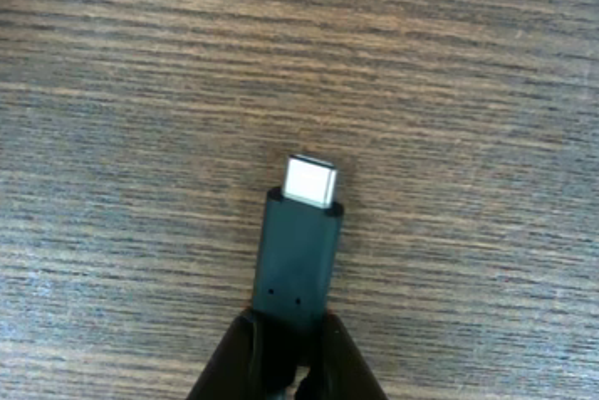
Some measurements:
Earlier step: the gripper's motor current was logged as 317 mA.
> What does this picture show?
It shows a black gripper at a dark cable connector with a metal tip, over a wood-grain surface.
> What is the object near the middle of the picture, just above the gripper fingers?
It is a dark cable connector with a metal tip.
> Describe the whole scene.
A dark connector with a shiny metal tip is seen against a brown surface with a streaky wood grain. Black gripper fingers come in from the bottom edge and meet at the lower end of the connector. Nothing else is visible on the surface.
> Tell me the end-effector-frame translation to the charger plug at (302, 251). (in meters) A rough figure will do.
right: 0.00 m, up: 0.02 m, back: 0.00 m
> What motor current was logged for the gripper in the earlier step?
The logged motor current was 317 mA.
